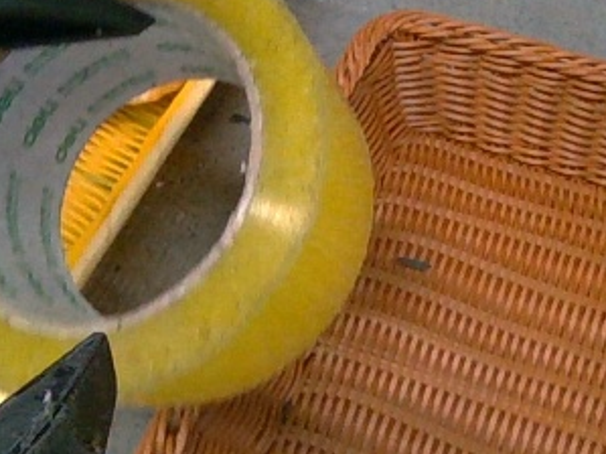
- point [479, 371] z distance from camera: 0.367 m
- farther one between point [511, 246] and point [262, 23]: point [511, 246]
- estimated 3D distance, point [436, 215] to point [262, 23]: 0.247 m
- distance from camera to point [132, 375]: 0.168 m
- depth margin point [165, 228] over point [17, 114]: 0.207 m
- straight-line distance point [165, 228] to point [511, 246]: 0.176 m
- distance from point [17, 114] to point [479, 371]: 0.237 m
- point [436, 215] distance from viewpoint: 0.411 m
